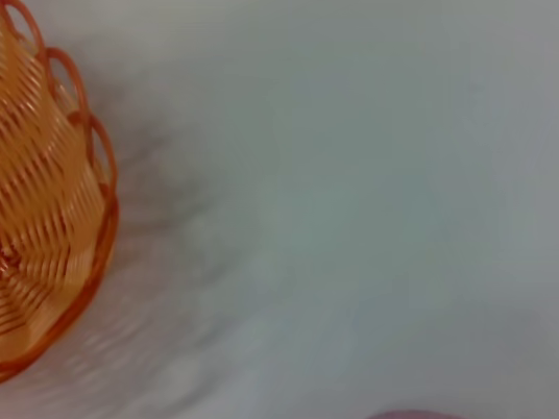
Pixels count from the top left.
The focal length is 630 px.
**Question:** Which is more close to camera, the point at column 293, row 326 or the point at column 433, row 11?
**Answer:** point at column 293, row 326

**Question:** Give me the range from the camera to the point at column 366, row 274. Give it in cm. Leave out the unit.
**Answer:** 23.2

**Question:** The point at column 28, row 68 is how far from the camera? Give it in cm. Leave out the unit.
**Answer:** 23.8

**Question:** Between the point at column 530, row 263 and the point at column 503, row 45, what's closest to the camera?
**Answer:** point at column 530, row 263

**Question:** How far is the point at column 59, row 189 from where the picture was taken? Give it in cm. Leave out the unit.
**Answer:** 23.5

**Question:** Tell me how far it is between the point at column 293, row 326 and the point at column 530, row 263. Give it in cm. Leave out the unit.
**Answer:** 9.0

